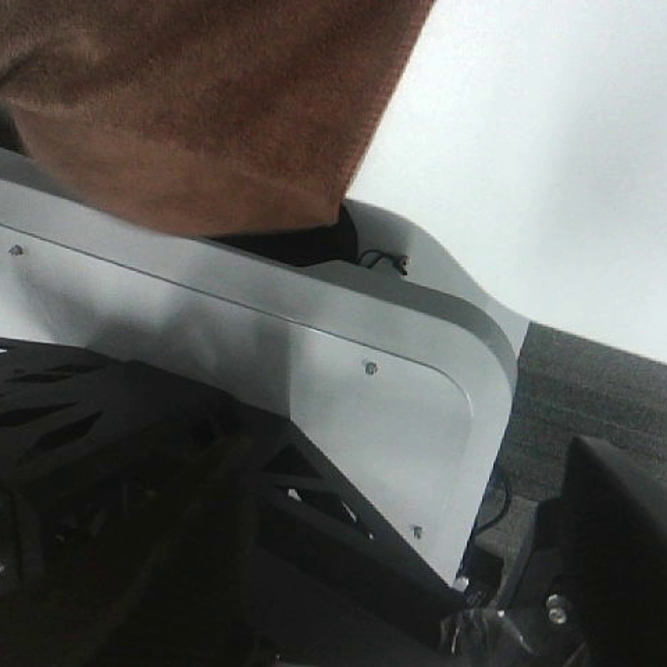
Operator: How far does the arm still need to advance before the fingertips are even with the plush brown towel at (192, 117) (centimetres)? Return JSON.
Robot: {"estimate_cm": 15.4}
Operator: wrist view, how much up or down to line the jaws with the plush brown towel at (192, 117) (centimetres)? Return JSON. Count up as positive.
Robot: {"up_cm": 4.8}
Operator: Which side of the fingers is the plush brown towel at (192, 117) on, and how far over (centimetres)? Return JSON. Count right as positive.
Robot: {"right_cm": -7.2}
